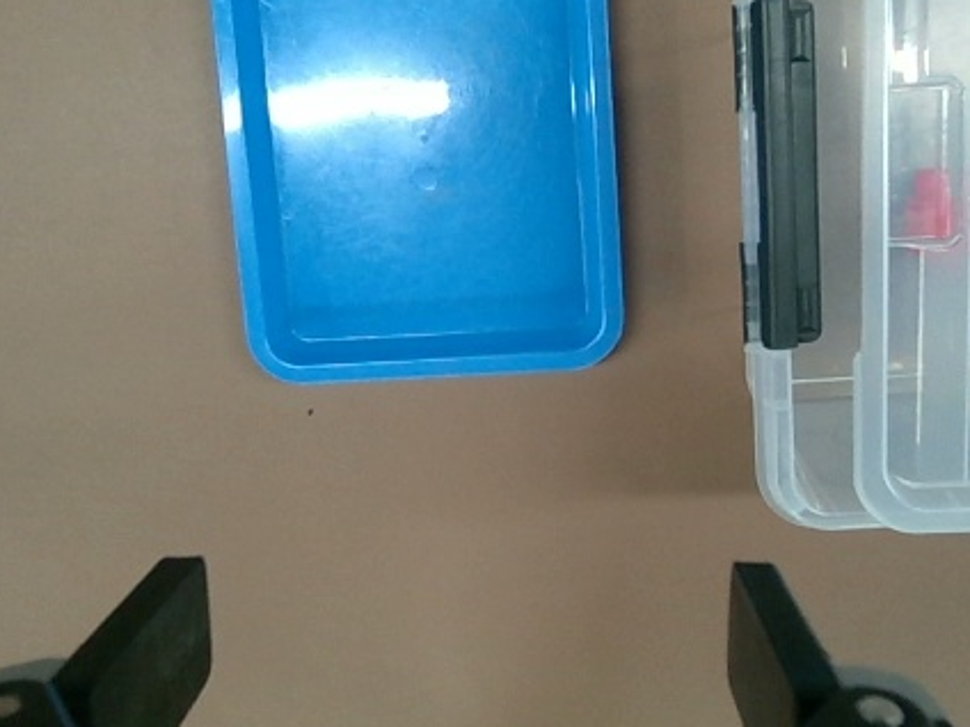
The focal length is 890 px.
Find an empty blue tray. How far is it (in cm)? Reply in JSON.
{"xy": [415, 133], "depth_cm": 62.3}
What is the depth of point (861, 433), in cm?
45.7
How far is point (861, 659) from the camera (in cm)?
66.7
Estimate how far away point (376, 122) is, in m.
0.623
